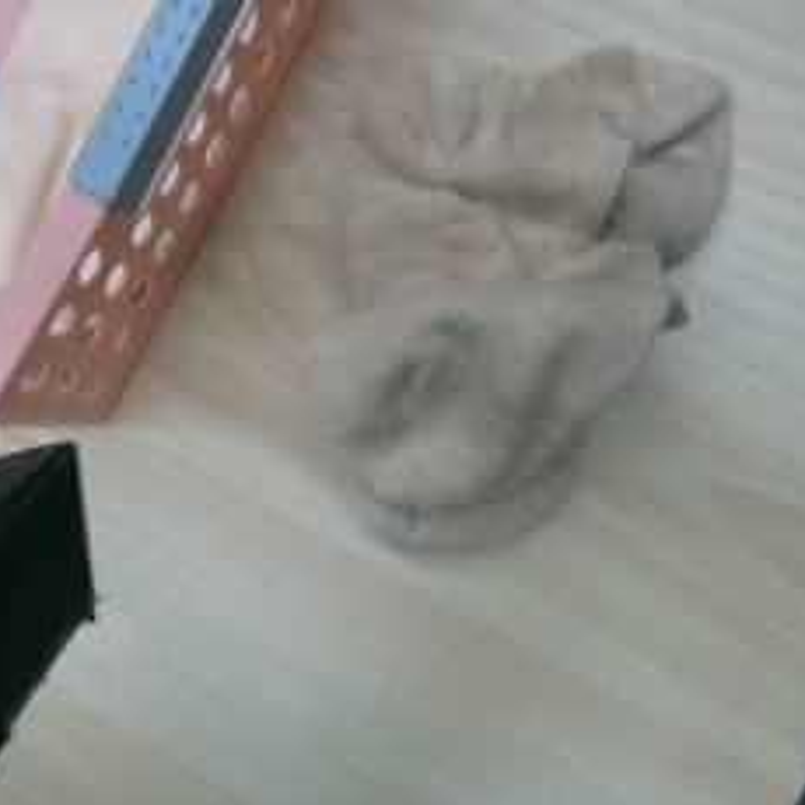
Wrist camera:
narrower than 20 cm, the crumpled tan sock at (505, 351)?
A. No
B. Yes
B.
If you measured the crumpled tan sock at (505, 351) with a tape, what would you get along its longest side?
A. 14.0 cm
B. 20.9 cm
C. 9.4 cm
A.
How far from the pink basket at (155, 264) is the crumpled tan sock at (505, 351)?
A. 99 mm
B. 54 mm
A.
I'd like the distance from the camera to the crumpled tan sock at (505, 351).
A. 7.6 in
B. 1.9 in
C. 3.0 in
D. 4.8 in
A.
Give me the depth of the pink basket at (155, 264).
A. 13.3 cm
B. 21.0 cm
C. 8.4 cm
B.
